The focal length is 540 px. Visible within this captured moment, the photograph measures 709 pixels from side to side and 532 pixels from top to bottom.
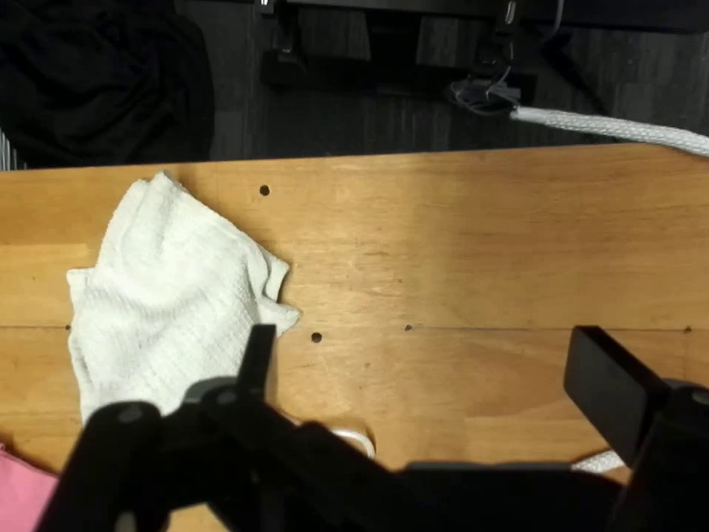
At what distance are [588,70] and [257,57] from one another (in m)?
0.764

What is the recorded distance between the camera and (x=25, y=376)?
487mm

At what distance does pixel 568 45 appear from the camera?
1.252 metres

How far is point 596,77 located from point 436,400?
3.512 feet

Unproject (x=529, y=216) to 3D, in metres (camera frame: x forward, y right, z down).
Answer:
(0.432, 0.136, -0.039)

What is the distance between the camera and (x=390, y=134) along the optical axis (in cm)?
129.6

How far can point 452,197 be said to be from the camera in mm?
436

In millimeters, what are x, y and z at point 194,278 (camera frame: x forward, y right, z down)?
(418, -126, 10)

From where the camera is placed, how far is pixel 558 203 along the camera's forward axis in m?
0.428

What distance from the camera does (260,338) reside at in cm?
14.3

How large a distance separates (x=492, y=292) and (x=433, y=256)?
55mm

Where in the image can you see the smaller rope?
[356, 437]

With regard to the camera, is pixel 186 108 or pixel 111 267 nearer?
pixel 111 267

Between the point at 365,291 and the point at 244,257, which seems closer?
the point at 244,257

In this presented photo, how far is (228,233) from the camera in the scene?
0.416m

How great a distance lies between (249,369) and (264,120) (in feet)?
4.148

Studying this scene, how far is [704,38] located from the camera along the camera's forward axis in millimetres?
1229

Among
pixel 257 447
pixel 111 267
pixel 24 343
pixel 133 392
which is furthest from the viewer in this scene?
pixel 24 343
